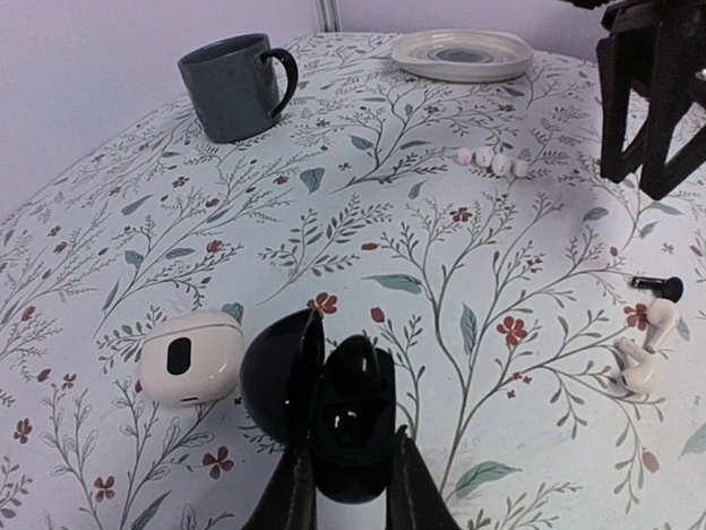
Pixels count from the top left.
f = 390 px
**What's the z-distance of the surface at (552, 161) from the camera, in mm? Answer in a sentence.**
Along the camera's viewing axis, the surface at (552, 161) is 266 mm out.

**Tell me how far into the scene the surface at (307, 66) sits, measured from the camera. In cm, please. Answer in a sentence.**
Relative to the camera, the surface at (307, 66) sits at a depth of 50.0 cm.

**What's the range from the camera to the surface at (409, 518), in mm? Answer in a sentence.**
The surface at (409, 518) appears at a camera distance of 63 mm.

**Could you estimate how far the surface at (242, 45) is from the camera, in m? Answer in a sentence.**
The z-distance from the camera to the surface at (242, 45) is 0.339 m.

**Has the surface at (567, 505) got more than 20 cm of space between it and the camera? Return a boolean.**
false

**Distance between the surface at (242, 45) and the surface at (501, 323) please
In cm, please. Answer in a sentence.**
The surface at (242, 45) and the surface at (501, 323) sit about 35.1 cm from each other.

